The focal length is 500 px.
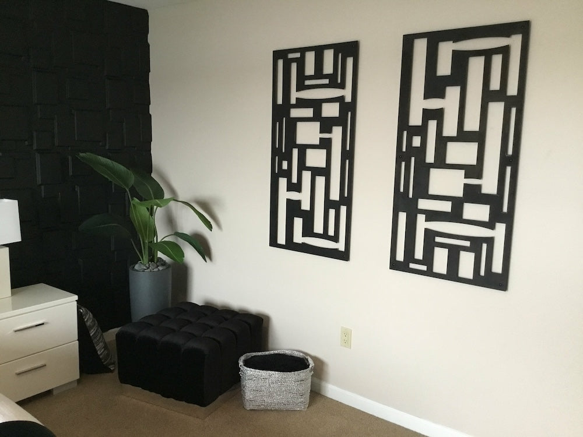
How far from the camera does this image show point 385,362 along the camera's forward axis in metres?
2.47

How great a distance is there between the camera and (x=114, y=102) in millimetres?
3107

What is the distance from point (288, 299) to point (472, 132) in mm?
1333

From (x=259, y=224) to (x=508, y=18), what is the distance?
161 centimetres

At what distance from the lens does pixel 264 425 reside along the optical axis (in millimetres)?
2412

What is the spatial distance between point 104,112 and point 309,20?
1.40m

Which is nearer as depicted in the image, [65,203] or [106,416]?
[106,416]

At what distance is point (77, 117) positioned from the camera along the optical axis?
9.60 ft

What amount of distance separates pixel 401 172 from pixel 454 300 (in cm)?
63

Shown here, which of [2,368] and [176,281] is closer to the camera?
[2,368]

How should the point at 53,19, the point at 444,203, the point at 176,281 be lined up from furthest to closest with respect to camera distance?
1. the point at 176,281
2. the point at 53,19
3. the point at 444,203

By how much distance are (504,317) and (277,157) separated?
4.53ft

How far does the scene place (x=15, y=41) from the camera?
2.62 meters

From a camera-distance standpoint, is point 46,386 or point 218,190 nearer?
point 46,386

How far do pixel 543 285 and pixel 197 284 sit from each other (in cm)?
206

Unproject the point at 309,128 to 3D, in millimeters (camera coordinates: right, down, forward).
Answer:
(92, -467, 2578)

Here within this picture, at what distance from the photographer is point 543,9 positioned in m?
1.89

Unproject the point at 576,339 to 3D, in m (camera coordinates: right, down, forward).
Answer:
(1.11, 0.48, 1.95)

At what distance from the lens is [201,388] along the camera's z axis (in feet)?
7.93

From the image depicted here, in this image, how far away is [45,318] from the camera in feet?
8.27

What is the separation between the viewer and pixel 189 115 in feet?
10.3

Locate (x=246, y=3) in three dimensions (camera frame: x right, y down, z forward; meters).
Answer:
(-0.25, -1.20, 2.78)

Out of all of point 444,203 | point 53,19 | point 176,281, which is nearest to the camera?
point 444,203
